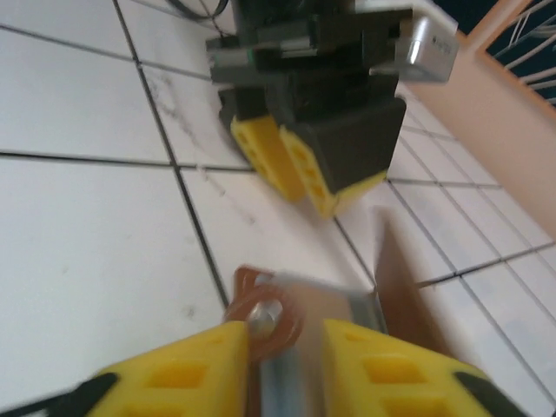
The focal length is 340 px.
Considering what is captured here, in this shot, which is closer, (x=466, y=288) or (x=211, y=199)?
(x=211, y=199)

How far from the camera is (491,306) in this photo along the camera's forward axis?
0.856ft

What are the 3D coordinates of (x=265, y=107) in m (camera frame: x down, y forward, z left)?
(-0.058, 0.190, 0.007)

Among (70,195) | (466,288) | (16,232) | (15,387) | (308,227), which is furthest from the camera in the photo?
(466,288)

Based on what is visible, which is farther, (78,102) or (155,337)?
(78,102)

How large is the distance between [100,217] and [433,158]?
392 millimetres

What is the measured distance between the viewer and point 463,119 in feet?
1.832

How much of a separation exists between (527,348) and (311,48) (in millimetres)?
264

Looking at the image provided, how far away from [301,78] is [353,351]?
10.1cm

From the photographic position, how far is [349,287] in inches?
7.60

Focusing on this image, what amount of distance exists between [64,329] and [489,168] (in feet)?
1.922

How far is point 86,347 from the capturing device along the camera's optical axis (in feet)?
0.362

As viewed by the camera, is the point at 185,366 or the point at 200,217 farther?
the point at 200,217

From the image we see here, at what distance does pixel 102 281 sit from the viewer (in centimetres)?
12.6

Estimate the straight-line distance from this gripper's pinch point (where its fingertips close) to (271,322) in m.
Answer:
0.006

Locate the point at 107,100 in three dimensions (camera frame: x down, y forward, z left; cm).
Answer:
(-6.3, 19.2, 9.6)

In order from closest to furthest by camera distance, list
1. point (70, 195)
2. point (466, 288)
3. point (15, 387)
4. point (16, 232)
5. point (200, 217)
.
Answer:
point (15, 387) < point (16, 232) < point (70, 195) < point (200, 217) < point (466, 288)

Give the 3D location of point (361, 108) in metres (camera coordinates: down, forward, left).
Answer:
(-0.047, 0.153, -0.038)

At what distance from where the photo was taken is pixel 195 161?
0.645ft

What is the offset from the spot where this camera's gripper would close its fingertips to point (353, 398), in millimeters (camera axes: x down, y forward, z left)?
(-3, -35, -11)

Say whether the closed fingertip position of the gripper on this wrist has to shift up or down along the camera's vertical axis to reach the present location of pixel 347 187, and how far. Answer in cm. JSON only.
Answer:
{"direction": "up", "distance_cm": 4.6}

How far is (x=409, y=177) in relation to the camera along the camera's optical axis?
34.4 centimetres

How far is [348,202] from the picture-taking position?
0.565 feet

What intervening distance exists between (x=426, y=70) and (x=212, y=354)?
0.188 m

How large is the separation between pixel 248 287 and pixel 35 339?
3.05 inches

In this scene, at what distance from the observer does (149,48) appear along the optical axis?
0.827 feet

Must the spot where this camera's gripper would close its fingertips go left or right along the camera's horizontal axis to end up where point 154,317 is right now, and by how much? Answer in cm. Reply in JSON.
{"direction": "left", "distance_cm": 4.8}
